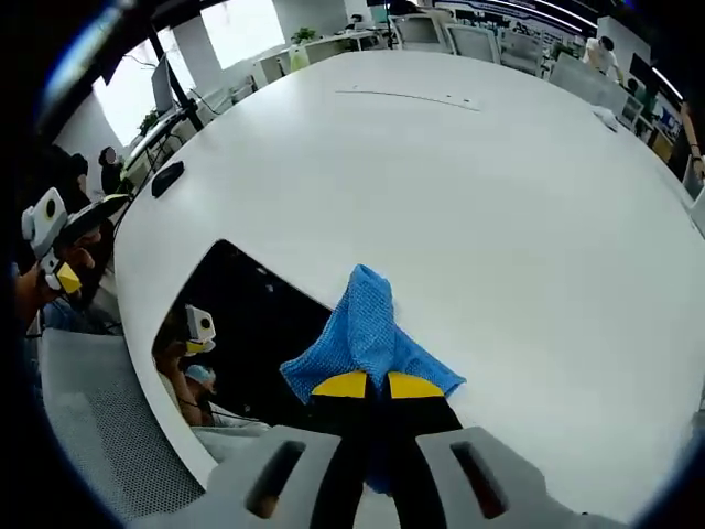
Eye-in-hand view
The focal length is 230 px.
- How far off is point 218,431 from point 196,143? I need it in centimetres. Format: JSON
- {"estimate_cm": 67.0}
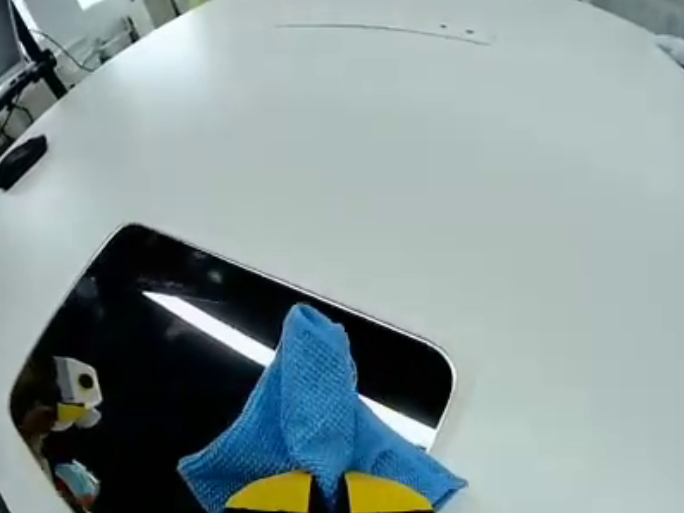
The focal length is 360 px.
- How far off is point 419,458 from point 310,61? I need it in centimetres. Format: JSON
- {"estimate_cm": 36.8}
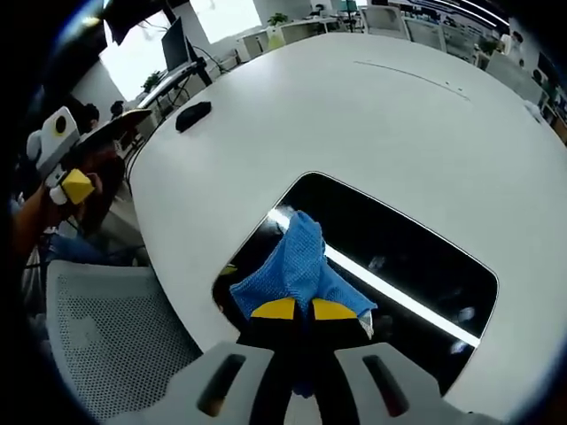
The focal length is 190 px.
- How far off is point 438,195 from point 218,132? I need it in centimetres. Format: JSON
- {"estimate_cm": 33.7}
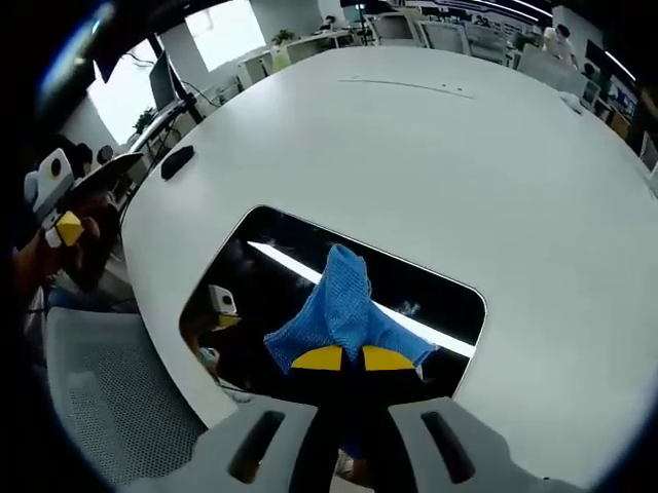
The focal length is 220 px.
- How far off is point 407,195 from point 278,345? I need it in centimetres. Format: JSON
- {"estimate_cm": 15.9}
